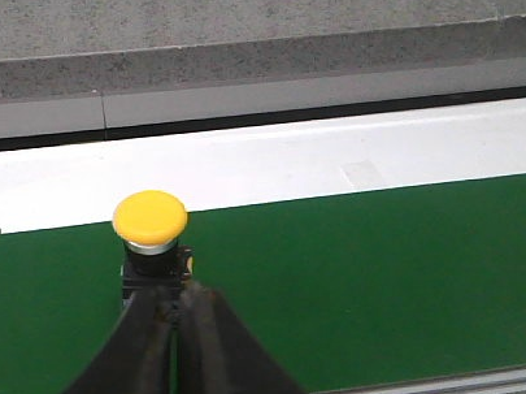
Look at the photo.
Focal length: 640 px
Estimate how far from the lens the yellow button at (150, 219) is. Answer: 321 millimeters
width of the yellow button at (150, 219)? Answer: 38 millimeters
